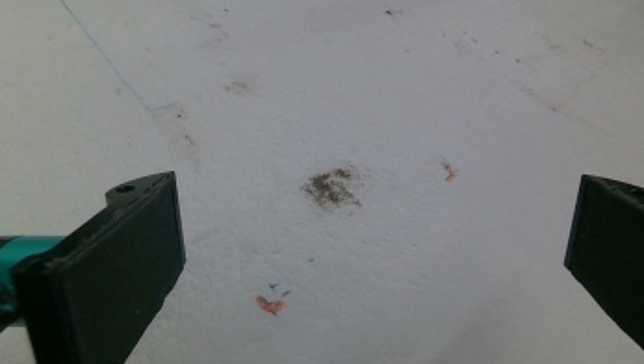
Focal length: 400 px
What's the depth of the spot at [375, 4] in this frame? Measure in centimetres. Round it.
27 cm
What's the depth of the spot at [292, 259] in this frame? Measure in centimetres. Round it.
14 cm
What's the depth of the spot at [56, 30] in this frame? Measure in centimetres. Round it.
20 cm
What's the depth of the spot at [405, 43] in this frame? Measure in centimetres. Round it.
24 cm
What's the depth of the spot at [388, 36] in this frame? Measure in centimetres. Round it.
24 cm
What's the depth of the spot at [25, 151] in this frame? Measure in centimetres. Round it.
15 cm
